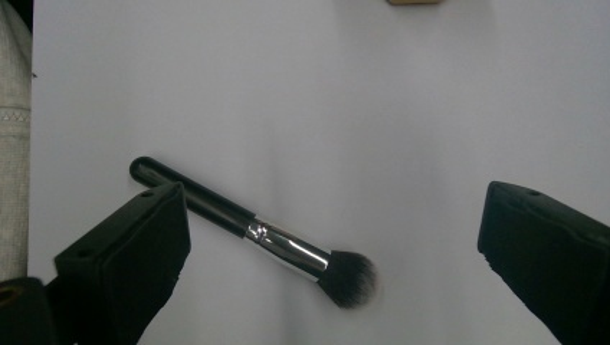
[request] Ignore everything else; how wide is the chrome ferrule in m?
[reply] 0.016 meters or so.
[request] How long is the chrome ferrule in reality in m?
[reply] It comes to about 0.051 meters.
